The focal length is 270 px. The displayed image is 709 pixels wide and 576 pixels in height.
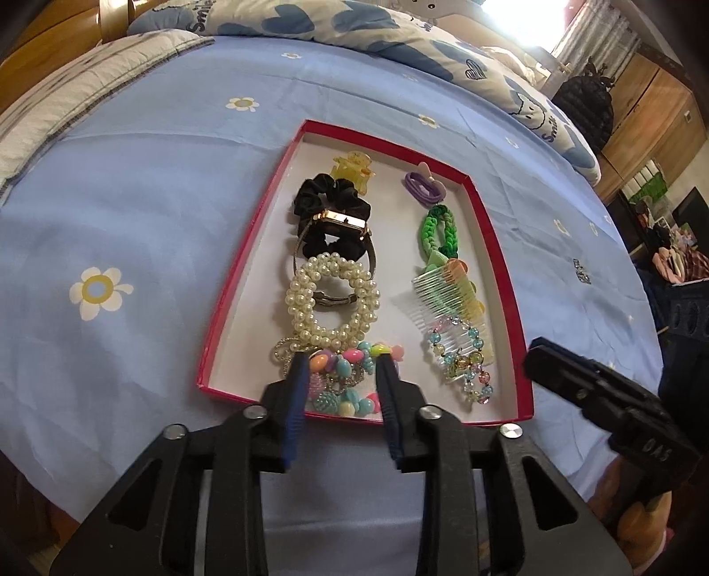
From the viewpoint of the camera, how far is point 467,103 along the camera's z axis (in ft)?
1.942

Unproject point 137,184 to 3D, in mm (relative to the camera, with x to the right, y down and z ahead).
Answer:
(-185, -96, 182)

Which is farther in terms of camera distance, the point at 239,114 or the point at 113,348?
the point at 239,114

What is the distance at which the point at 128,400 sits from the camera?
10.5cm

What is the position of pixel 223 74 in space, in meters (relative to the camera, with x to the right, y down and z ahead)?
(-0.208, -0.379, 0.330)

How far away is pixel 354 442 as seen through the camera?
134 mm

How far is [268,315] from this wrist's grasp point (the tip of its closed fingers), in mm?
57

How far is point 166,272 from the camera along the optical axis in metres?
0.154

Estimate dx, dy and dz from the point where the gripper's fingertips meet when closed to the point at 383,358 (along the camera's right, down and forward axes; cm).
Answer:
(1.7, -0.7, -1.9)

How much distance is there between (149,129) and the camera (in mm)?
222

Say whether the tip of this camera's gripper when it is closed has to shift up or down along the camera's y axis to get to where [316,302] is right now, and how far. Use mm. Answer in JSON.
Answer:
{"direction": "up", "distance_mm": 28}

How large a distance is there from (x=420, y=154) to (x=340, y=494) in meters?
0.332

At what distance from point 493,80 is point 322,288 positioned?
98.2cm

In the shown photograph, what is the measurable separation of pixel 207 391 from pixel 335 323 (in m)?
0.089

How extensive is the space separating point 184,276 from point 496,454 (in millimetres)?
186

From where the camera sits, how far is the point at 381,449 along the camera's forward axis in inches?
5.34

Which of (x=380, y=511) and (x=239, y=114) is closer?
(x=380, y=511)

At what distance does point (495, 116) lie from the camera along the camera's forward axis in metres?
0.625

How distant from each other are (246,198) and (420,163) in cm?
19.3

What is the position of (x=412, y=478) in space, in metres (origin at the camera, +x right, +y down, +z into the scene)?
(0.041, 0.110, 0.130)

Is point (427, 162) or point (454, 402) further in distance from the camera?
point (427, 162)

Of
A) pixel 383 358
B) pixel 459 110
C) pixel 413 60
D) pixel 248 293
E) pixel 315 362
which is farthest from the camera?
pixel 413 60

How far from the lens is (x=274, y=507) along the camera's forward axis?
0.336ft

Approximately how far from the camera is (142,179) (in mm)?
186

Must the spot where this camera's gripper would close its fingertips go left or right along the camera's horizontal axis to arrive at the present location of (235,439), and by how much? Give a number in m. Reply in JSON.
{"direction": "left", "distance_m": 0.030}

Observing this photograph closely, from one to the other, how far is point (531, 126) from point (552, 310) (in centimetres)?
86.4

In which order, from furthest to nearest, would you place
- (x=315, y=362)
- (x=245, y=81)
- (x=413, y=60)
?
(x=413, y=60)
(x=245, y=81)
(x=315, y=362)
